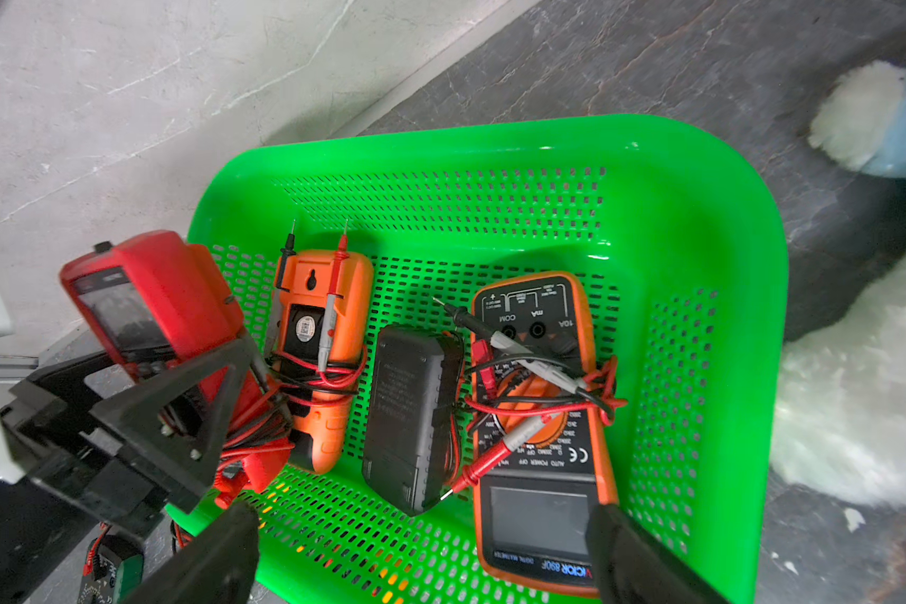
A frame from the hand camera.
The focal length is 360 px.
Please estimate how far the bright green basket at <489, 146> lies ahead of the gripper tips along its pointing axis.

about 14.6 cm

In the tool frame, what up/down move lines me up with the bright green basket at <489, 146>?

7.8 cm up

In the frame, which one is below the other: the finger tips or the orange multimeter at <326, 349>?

the finger tips

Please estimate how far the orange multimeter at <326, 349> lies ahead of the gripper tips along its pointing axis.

about 17.2 cm

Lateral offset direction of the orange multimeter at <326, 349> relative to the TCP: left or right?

left

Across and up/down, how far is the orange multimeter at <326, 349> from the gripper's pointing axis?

8.3 cm left, 5.7 cm down

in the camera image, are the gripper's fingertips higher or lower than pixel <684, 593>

higher

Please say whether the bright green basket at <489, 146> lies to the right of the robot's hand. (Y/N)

Y

